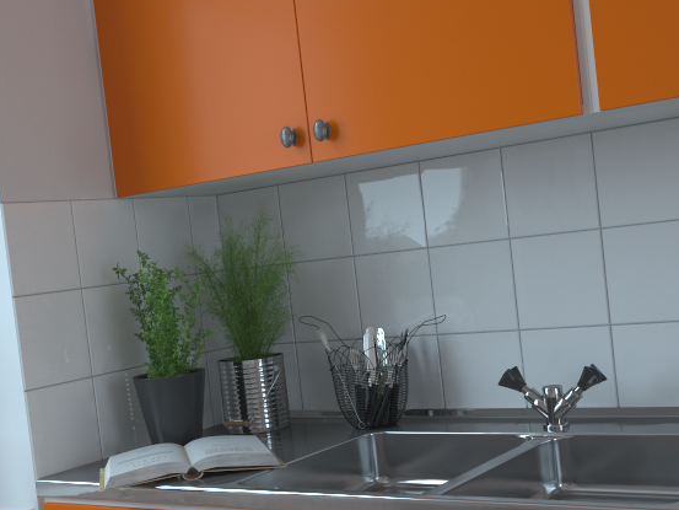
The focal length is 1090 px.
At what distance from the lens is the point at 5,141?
6.95ft

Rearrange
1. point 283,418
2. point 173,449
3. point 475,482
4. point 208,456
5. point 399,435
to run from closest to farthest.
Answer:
point 475,482 → point 208,456 → point 173,449 → point 399,435 → point 283,418

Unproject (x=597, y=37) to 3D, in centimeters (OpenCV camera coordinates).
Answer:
(40, -34, 176)

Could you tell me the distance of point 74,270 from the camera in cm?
223

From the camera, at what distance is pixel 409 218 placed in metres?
2.37

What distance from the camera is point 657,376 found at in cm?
210

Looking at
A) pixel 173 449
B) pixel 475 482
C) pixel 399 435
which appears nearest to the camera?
pixel 475 482

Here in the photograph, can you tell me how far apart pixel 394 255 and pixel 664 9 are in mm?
862

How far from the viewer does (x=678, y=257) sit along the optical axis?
207cm

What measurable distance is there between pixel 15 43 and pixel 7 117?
156 mm

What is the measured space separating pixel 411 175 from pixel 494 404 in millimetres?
515

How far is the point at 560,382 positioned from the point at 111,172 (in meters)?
1.05

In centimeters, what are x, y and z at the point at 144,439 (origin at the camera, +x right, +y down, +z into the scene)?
(-43, 41, 236)

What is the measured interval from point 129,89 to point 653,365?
3.92 ft

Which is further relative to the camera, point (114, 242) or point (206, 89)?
point (114, 242)

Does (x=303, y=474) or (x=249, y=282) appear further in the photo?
(x=249, y=282)

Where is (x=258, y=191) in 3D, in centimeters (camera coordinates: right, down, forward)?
(-19, -15, 258)

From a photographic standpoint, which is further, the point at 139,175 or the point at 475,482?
the point at 139,175

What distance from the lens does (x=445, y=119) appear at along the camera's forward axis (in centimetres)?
191

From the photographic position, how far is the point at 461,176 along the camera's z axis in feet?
7.54

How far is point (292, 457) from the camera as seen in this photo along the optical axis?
2.05 meters

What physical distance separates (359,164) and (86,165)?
582mm

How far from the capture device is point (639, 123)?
2.10 metres
